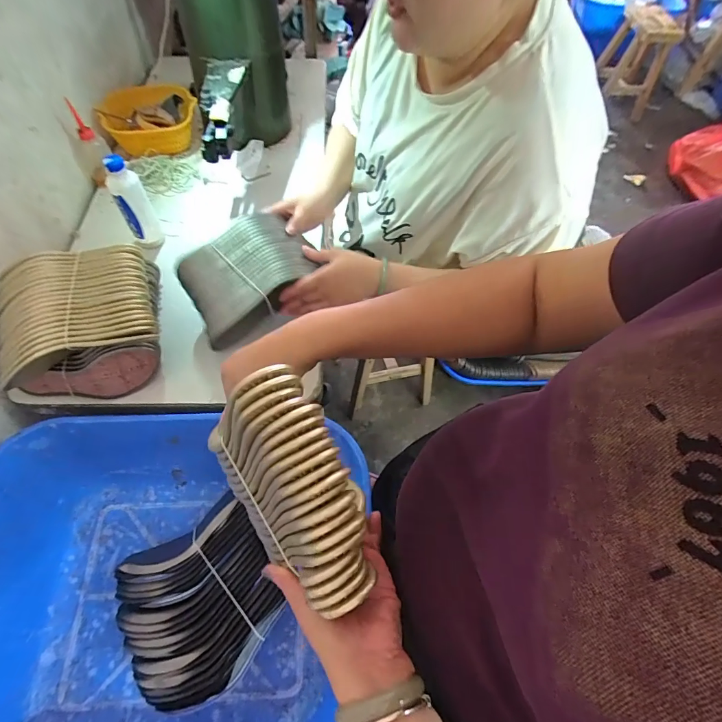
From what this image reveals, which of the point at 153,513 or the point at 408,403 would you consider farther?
the point at 408,403

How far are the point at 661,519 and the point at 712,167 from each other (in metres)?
2.632

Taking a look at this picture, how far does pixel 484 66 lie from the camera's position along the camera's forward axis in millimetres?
479

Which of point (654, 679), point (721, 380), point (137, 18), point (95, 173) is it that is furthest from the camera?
point (137, 18)

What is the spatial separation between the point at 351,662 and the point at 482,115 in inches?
23.14

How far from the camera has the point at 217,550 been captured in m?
0.594

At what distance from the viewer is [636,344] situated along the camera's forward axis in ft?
0.654

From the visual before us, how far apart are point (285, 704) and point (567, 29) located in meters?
0.960

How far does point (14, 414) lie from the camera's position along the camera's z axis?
0.594 meters

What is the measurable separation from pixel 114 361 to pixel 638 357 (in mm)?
641

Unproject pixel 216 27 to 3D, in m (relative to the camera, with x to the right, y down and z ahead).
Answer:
(-0.301, -0.685, 0.787)

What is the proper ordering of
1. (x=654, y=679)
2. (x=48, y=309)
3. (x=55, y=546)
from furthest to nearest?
(x=55, y=546) → (x=48, y=309) → (x=654, y=679)

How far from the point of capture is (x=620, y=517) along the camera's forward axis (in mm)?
168

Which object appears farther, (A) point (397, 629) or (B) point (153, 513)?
(B) point (153, 513)

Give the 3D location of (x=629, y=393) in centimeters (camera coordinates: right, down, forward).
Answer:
(12.2, 1.5, 18.5)

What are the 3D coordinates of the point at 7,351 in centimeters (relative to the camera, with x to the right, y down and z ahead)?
(-50.3, -1.3, 50.8)

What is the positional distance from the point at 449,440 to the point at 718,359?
0.735 feet

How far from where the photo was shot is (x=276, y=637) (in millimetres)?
605

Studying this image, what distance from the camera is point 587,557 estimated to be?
164 mm

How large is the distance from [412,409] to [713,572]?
1347 mm

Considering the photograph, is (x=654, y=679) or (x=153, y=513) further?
(x=153, y=513)

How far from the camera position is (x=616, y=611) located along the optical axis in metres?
0.147

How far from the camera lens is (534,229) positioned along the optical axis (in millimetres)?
503
